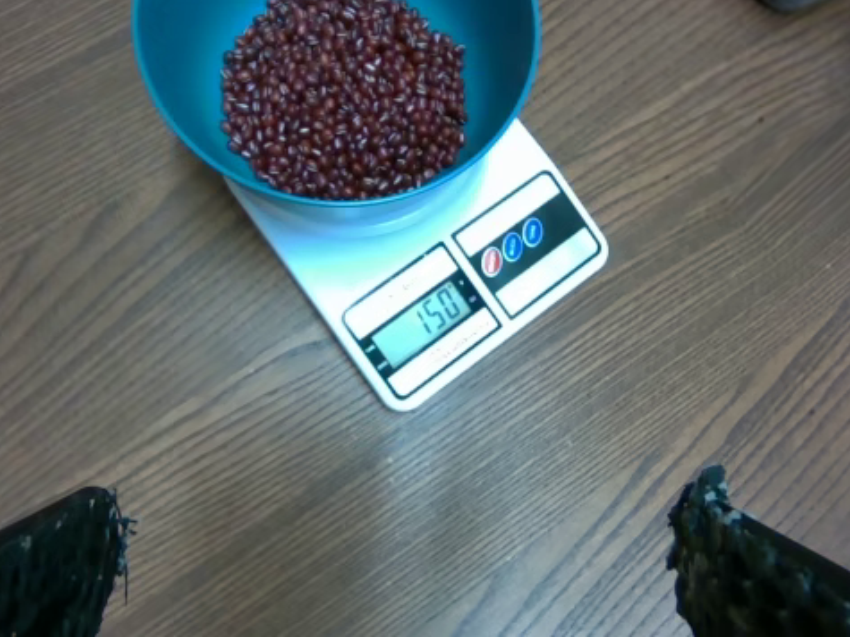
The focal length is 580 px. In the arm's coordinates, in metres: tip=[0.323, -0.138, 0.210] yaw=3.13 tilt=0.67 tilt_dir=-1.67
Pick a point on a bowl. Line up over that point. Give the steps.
Bowl: pixel (179, 65)
Where the gripper would land: (371, 464)
Gap right in the picture ≈ -0.091 m
Gap up in the picture ≈ 0.174 m
Picture right, in the arm's axes = (cos(yaw), sin(yaw)) = (cos(3.13), sin(3.13)) = (-1.000, 0.012)
Picture up, in the arm's axes = (-sin(yaw), cos(yaw)) = (-0.012, -1.000)
Move = gap right × picture right + gap up × picture up = -0.091 × (-1.000, 0.012) + 0.174 × (-0.012, -1.000) = (0.089, -0.175) m
Target = tip + move = (0.323, -0.138) + (0.089, -0.175) = (0.412, -0.313) m
Length of the move = √(0.089² + (-0.175)²) = 0.196 m
Lined up before the move (within 0.02 m)? 0.196 ≥ 0.02, so no
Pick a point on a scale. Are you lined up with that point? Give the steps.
Scale: pixel (548, 262)
Where the gripper would land: (371, 464)
Gap right in the picture ≈ 0.093 m
Gap up in the picture ≈ 0.109 m
Picture right, in the arm's axes = (cos(yaw), sin(yaw)) = (cos(3.13), sin(3.13)) = (-1.000, 0.012)
Picture up, in the arm's axes = (-sin(yaw), cos(yaw)) = (-0.012, -1.000)
Move = gap right × picture right + gap up × picture up = 0.093 × (-1.000, 0.012) + 0.109 × (-0.012, -1.000) = (-0.094, -0.108) m
Target = tip + move = (0.323, -0.138) + (-0.094, -0.108) = (0.229, -0.246) m
Length of the move = √((-0.094)² + (-0.108)²) = 0.143 m
Lined up (within 0.02 m)? 0.143 ≥ 0.02, so no
